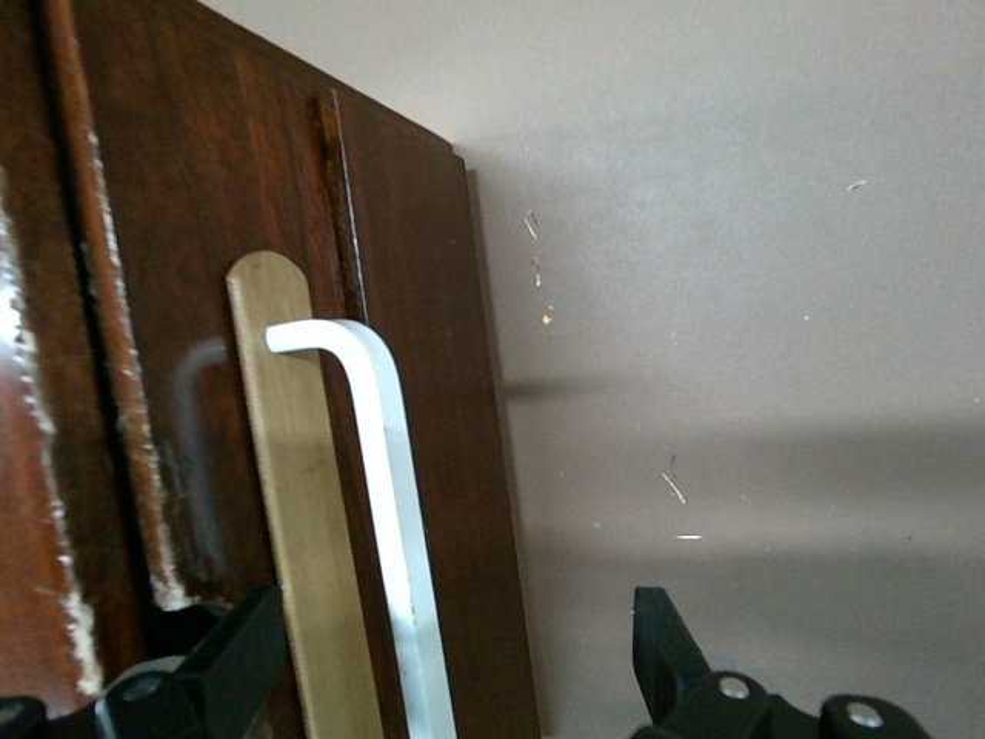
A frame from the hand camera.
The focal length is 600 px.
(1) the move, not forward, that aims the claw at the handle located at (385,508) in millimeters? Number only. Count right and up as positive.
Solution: -18, +29
